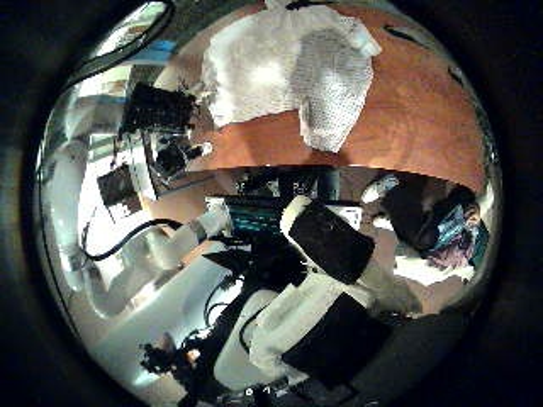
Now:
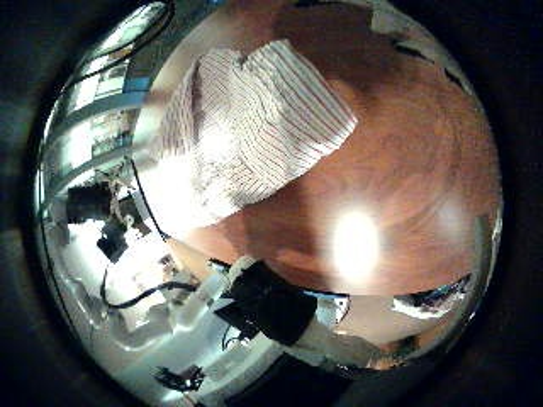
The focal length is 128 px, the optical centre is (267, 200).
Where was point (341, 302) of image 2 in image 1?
[356, 216]
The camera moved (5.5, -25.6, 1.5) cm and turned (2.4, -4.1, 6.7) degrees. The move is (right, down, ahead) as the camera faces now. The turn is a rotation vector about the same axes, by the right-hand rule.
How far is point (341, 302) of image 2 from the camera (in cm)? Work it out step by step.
Match in image 1: (356, 216)
Lens distortion: too large to triangulate
Depth by eye ~ 25.8 cm
